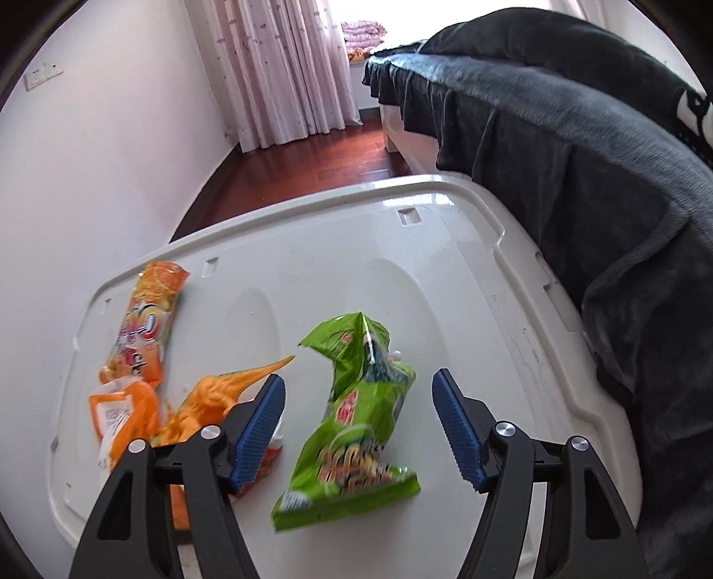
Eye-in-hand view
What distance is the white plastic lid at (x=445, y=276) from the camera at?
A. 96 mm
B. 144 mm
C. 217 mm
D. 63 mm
C
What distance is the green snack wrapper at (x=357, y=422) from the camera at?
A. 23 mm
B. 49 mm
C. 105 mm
C
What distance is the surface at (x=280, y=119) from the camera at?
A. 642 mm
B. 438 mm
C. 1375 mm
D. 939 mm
C
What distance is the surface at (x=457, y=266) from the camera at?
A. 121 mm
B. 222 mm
B
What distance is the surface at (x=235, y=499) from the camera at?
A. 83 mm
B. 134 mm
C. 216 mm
B
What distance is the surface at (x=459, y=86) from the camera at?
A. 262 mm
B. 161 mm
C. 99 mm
A
